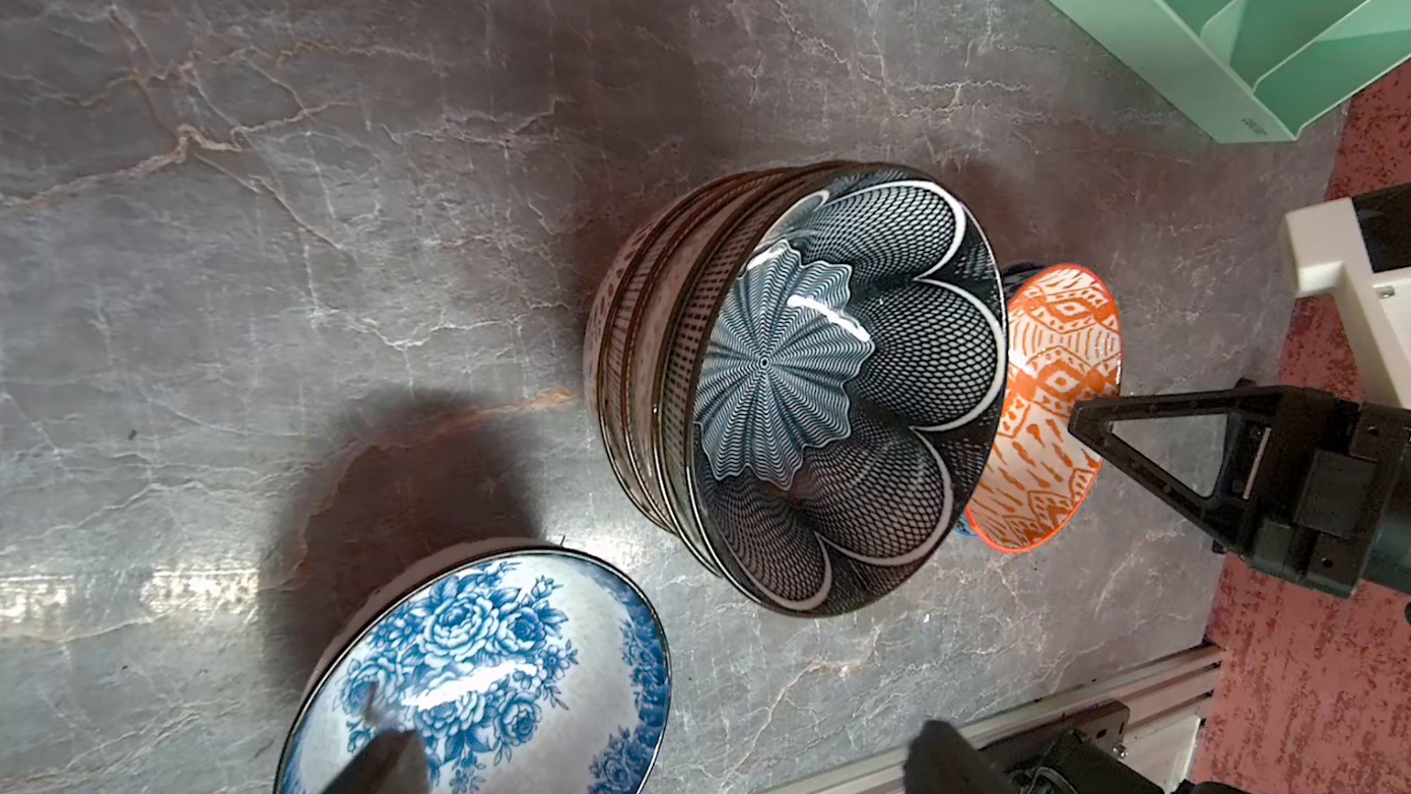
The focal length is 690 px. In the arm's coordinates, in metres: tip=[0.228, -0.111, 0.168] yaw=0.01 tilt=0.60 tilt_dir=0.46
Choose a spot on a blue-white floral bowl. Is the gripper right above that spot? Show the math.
Blue-white floral bowl: pixel (477, 717)
Going straight down, the gripper lands at: (409, 441)
Gap right in the image ≈ 0.013 m
Gap up in the image ≈ -0.097 m
Image right, in the arm's axes = (cos(yaw), sin(yaw)) = (cos(0.01), sin(0.01)) = (1.000, 0.010)
Image up, in the arm's axes = (-sin(yaw), cos(yaw)) = (-0.010, 1.000)
Move = gap right * image right + gap up * image up = 0.013 * (1.000, 0.010) + (-0.097) * (-0.010, 1.000) = (0.014, -0.097) m
Target = tip + move = (0.228, -0.111) + (0.014, -0.097) = (0.242, -0.208) m
Distance to move = sqrt(0.014^2 + (-0.097)^2) = 0.098 m
Lined up (within 0.02 m)? 0.098 >= 0.02, so no
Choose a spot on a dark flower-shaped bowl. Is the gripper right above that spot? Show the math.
Dark flower-shaped bowl: pixel (833, 390)
Going straight down, the gripper lands at: (409, 441)
Gap right in the image ≈ 0.124 m
Gap up in the image ≈ 0.013 m
Image right, in the arm's axes = (cos(yaw), sin(yaw)) = (cos(0.01), sin(0.01)) = (1.000, 0.010)
Image up, in the arm's axes = (-sin(yaw), cos(yaw)) = (-0.010, 1.000)
Move = gap right * image right + gap up * image up = 0.124 * (1.000, 0.010) + 0.013 * (-0.010, 1.000) = (0.124, 0.014) m
Target = tip + move = (0.228, -0.111) + (0.124, 0.014) = (0.352, -0.097) m
Distance to move = sqrt(0.124^2 + 0.014^2) = 0.125 m
Lined up (within 0.02 m)? 0.125 >= 0.02, so no
